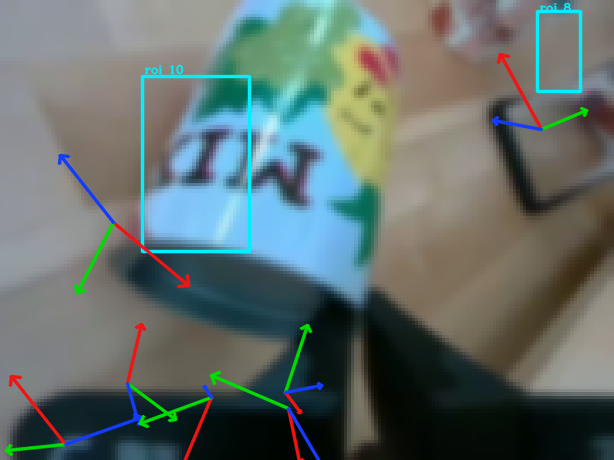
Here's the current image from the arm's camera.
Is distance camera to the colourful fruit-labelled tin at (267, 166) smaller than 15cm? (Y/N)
Y
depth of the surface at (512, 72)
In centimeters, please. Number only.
30.3
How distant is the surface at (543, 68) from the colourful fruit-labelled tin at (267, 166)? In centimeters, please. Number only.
34.2
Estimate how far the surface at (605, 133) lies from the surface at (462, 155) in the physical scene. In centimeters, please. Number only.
7.9
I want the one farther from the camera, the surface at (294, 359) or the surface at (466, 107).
surface at (466, 107)
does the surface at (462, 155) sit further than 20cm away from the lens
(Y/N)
Y
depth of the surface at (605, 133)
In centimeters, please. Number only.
22.9
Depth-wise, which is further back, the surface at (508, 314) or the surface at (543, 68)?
surface at (543, 68)
